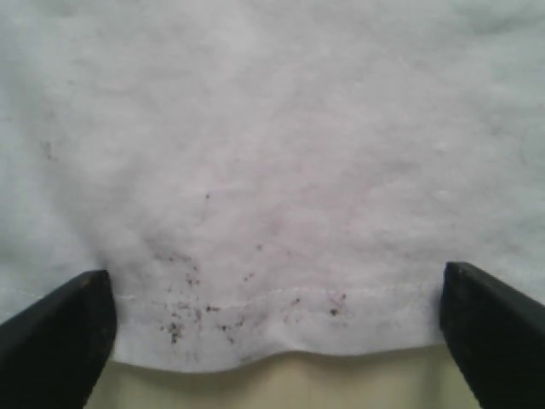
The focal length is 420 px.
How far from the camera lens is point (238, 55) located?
4.78 inches

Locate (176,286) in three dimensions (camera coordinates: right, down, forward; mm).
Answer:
(-27, 29, 119)

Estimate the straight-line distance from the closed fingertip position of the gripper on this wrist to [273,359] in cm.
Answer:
2.0

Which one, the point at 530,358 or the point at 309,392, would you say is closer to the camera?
the point at 530,358

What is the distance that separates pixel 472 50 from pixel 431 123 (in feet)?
0.081

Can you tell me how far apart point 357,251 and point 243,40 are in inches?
2.74

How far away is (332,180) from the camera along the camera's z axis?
12.3 cm

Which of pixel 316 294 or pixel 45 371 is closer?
pixel 45 371

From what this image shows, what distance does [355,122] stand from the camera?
4.87 inches

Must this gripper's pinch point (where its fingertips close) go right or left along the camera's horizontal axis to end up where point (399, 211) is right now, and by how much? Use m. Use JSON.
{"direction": "right", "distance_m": 0.037}

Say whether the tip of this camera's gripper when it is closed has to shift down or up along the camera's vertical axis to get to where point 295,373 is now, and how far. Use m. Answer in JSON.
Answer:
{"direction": "down", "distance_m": 0.025}

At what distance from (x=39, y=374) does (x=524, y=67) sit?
14.8 cm

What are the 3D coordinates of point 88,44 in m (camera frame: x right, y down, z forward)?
(-0.052, -0.040, 0.120)

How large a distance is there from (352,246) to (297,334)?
0.030 m

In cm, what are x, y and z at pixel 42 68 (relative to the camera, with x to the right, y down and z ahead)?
(-6.5, -3.3, 12.0)

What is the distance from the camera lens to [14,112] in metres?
0.121

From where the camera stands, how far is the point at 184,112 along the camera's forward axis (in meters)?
0.122

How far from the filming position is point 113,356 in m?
0.117

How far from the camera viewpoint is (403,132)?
0.125 m

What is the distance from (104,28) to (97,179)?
1.68 inches

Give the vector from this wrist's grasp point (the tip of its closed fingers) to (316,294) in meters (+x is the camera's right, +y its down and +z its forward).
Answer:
(0.012, 0.000, 0.004)

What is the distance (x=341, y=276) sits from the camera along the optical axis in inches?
4.88

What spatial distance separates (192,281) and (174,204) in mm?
23

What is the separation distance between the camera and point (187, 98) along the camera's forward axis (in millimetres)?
122
